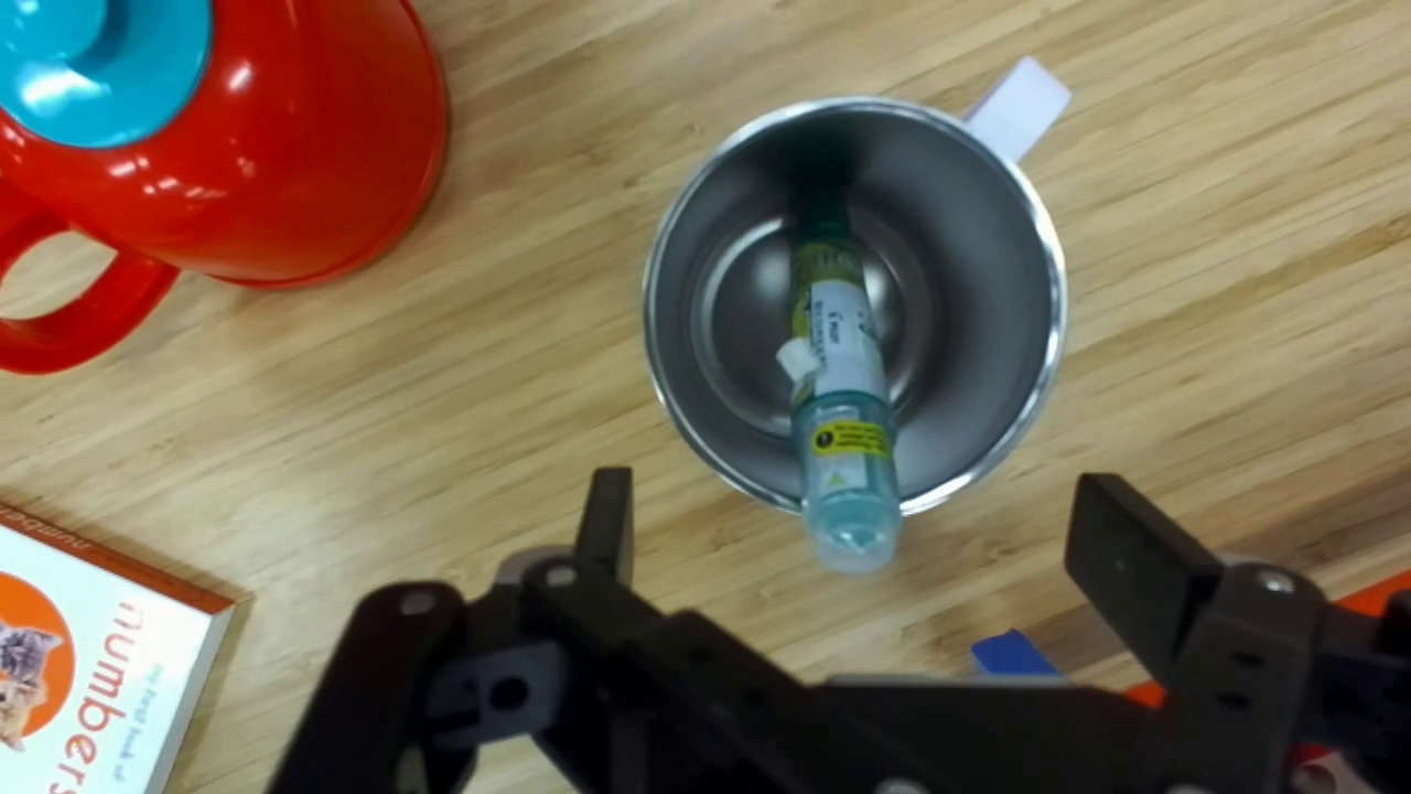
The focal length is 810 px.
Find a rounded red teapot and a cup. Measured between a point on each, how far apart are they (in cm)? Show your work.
Rounded red teapot: pixel (223, 125), depth ≈ 18.6 cm
Cup: pixel (957, 240), depth ≈ 20.5 cm
Offset across the image ≈ 17.6 cm
Depth offset = 20.5 − 18.6 = 1.9 cm
Total distance = √(offset across the image² + depth offset²) = √(17.6² + 1.9²) = 17.7 cm
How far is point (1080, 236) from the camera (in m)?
0.254
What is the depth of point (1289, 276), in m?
0.252
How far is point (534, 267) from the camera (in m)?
0.264
